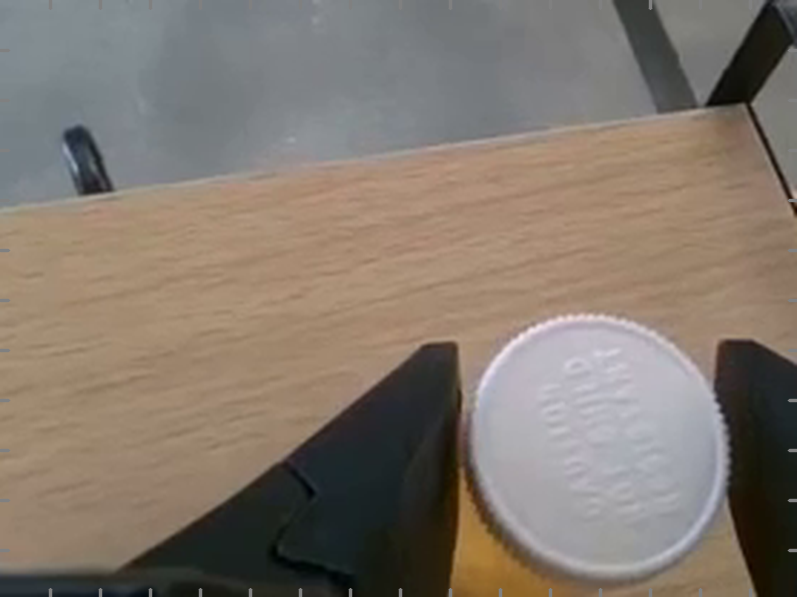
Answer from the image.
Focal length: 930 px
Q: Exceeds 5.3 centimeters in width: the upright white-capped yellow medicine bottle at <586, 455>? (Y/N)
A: N
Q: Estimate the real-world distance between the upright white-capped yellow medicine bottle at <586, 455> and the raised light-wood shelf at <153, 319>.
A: around 9.0 centimeters
